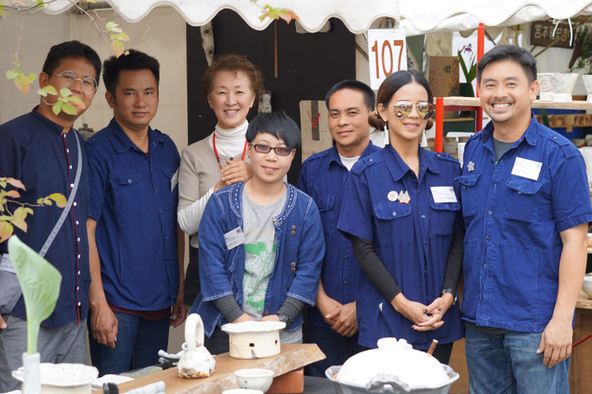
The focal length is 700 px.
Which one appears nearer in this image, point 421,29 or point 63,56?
point 63,56

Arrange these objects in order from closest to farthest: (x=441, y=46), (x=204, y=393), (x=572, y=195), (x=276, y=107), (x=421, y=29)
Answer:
1. (x=204, y=393)
2. (x=572, y=195)
3. (x=421, y=29)
4. (x=276, y=107)
5. (x=441, y=46)

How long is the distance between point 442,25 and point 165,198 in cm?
215

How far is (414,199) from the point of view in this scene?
2.62 meters

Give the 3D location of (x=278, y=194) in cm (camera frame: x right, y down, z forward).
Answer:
(-7, -1, 277)

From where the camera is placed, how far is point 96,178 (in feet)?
9.94

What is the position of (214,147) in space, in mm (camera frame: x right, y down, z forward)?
(-368, -225, 3156)

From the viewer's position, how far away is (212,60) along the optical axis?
14.7 feet

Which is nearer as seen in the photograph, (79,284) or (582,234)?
(582,234)

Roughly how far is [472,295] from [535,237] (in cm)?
31

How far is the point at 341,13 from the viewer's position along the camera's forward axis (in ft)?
10.6

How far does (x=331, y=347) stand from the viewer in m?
3.01

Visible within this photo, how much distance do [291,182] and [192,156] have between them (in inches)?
58.5

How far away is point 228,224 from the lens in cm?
270

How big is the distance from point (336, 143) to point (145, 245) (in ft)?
3.17

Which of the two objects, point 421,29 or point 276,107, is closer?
point 421,29

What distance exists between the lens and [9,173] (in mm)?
2623

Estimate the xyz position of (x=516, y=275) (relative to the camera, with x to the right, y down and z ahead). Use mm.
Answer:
(766, 275, 2430)

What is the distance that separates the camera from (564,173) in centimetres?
240

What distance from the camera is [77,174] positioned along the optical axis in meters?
2.84

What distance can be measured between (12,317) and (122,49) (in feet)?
3.86

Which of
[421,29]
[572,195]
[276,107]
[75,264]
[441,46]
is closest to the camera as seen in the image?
[572,195]

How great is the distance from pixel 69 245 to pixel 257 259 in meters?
0.75
